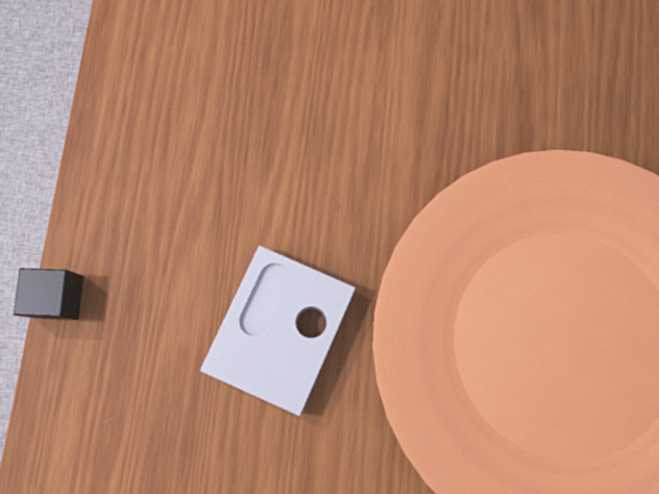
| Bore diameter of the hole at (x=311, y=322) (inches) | 0.8 inches |
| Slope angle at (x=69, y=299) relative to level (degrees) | 90 deg |
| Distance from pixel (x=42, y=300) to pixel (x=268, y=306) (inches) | 5.2 inches |
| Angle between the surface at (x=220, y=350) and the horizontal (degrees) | 0 deg |
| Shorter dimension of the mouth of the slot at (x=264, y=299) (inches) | 0.7 inches |
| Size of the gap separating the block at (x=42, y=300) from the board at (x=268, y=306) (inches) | 3.4 inches |
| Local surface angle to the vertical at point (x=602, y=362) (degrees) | 90 deg |
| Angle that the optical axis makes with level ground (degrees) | 79 deg |
